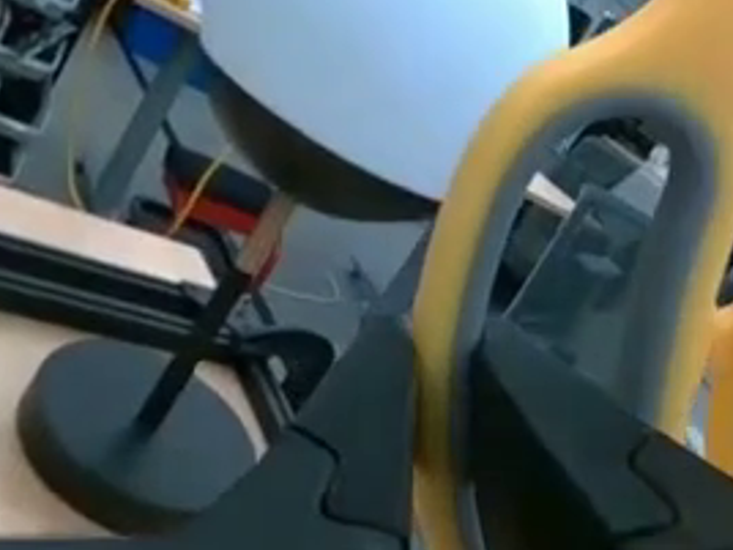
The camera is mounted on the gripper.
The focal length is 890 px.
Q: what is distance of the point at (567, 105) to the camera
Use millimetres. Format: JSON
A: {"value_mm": 95}
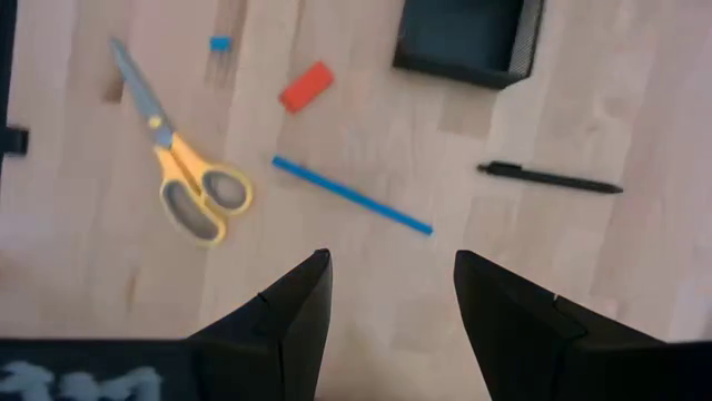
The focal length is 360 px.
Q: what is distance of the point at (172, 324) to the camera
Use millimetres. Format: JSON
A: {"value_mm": 331}
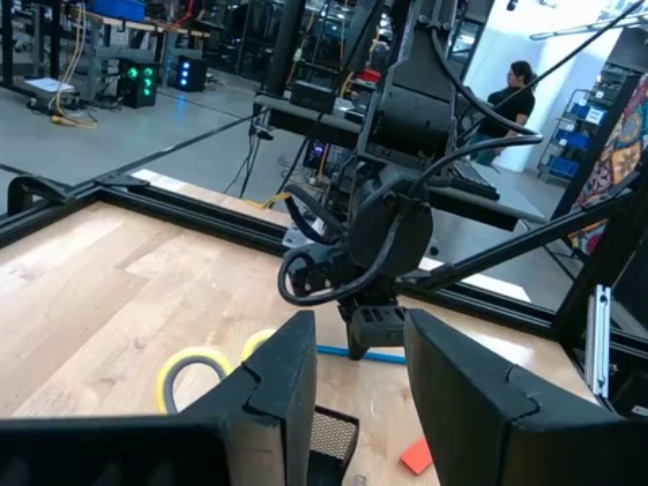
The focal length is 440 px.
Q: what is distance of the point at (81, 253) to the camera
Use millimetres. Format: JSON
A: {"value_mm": 510}
